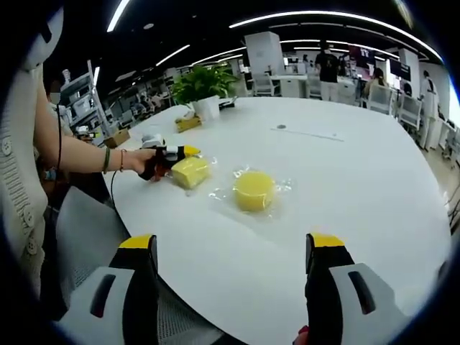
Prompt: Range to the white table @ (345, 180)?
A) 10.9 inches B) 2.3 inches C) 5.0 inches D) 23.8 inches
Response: A) 10.9 inches

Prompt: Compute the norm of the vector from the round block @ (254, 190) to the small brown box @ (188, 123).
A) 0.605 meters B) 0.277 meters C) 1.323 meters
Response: A) 0.605 meters

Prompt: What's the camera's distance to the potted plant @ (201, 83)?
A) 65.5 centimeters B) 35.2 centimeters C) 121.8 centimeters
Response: A) 65.5 centimeters

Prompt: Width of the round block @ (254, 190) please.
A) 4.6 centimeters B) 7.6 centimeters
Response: B) 7.6 centimeters

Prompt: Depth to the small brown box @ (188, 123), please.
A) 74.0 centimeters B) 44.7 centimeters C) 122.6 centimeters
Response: A) 74.0 centimeters

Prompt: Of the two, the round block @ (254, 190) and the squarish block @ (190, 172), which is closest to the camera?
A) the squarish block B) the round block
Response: B) the round block

